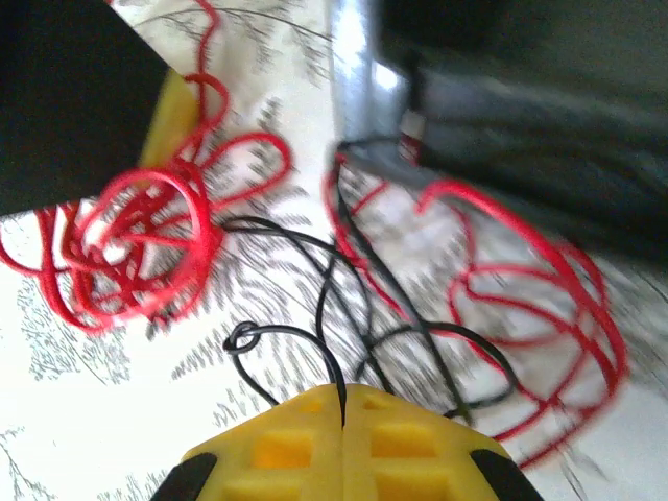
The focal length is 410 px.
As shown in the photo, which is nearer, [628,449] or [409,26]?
[409,26]

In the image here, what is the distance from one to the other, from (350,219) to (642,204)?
0.071m

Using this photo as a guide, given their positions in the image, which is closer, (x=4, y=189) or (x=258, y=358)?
(x=4, y=189)

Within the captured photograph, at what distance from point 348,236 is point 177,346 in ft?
0.231

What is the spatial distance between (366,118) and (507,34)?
0.055 metres

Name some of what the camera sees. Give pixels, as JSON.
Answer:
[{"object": "black cable", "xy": [328, 276]}]

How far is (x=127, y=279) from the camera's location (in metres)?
0.128

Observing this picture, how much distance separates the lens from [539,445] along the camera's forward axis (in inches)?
3.67

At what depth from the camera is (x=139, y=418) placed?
140 mm

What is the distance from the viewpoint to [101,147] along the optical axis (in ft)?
0.330

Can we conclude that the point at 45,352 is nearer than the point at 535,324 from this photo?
No

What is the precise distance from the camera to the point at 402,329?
0.355ft

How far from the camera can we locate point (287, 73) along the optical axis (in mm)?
130

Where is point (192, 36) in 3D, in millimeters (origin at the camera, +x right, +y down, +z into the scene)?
(-53, -79, 148)

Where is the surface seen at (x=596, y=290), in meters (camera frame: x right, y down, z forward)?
(0.059, 0.009, 0.091)

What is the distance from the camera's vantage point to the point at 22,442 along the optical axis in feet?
0.535

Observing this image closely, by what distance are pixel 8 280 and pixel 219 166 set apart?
0.391 feet

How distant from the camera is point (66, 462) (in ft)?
0.500
